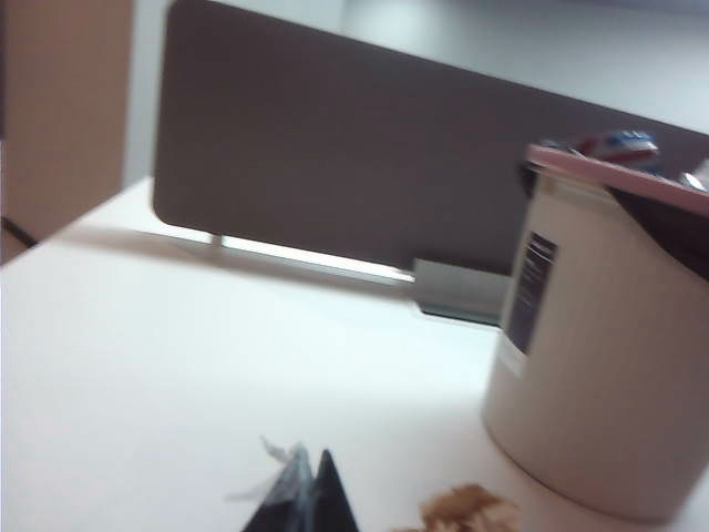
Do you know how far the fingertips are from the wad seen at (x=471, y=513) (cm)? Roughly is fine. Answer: 27 cm
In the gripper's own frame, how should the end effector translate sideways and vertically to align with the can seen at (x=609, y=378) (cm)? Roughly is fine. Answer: right 19 cm and down 18 cm
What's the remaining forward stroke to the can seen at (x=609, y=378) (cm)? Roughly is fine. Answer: 23 cm
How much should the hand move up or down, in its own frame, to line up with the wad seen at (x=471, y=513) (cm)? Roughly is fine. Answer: down 22 cm
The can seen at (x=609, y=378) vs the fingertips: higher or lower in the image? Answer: higher
